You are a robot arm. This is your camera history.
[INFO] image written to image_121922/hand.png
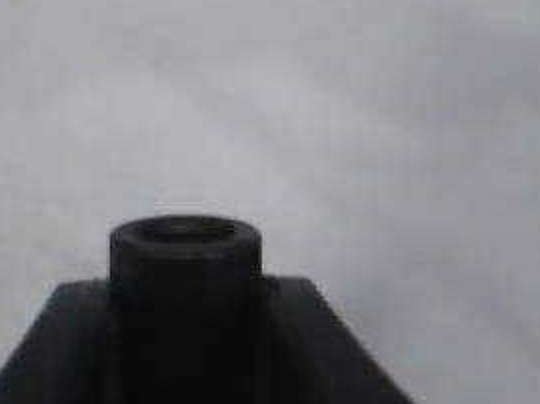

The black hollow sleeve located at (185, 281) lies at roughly 10.6 cm from the camera.
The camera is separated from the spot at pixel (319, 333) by 10.3 cm.
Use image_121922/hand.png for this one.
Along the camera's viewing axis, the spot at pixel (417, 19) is 44.2 cm out.
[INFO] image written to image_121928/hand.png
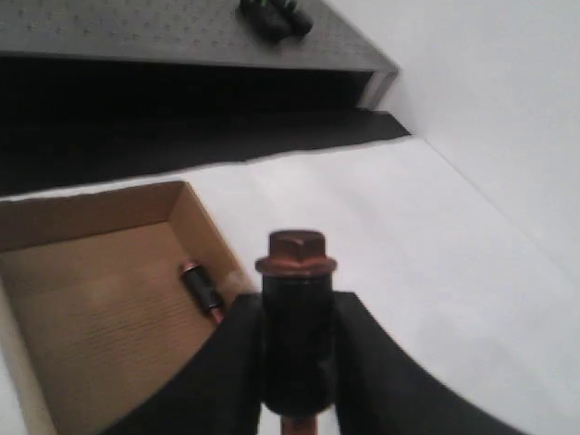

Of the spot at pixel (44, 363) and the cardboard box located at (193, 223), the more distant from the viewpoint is the cardboard box located at (193, 223).
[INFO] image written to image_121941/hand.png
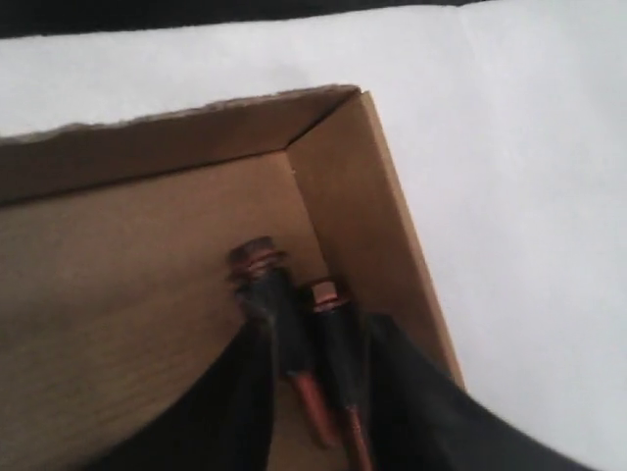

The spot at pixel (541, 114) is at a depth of 26.3 cm.
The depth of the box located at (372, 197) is 14.6 cm.
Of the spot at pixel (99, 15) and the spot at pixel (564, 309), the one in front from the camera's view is the spot at pixel (99, 15).
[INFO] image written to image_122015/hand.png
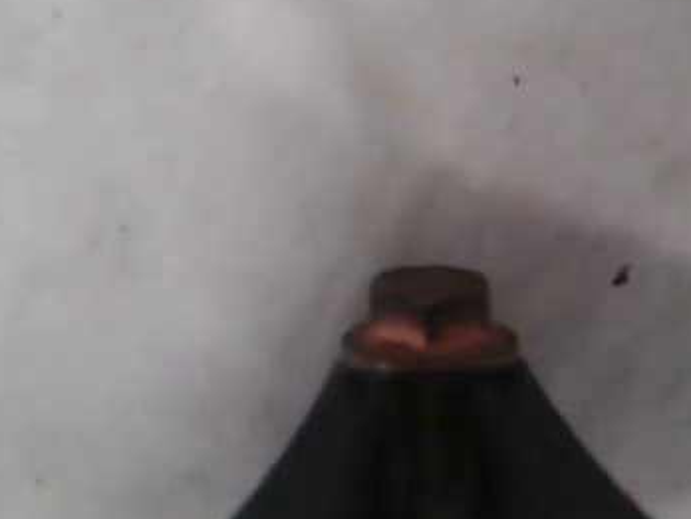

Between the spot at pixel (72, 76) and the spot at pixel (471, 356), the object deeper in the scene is the spot at pixel (72, 76).
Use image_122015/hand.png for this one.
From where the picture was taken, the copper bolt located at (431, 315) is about 11.0 cm away.
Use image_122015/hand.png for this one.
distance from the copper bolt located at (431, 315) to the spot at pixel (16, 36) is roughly 6.6 cm
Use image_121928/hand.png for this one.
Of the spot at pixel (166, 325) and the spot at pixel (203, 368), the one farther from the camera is the spot at pixel (166, 325).
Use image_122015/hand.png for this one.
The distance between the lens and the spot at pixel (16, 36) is 13.0 cm.
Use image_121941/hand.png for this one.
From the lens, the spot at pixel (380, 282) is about 15.4 cm away.
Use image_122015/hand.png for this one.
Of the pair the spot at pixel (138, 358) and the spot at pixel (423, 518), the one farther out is the spot at pixel (138, 358).
